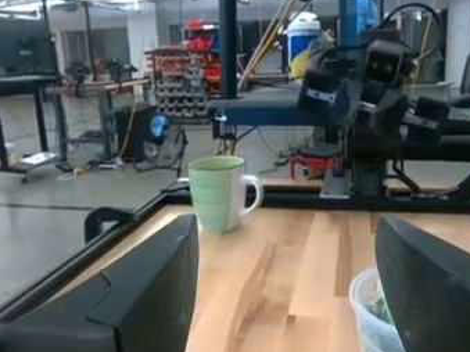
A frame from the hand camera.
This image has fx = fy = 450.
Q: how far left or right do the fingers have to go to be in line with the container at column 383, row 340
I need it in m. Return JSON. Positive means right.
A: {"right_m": 0.082}
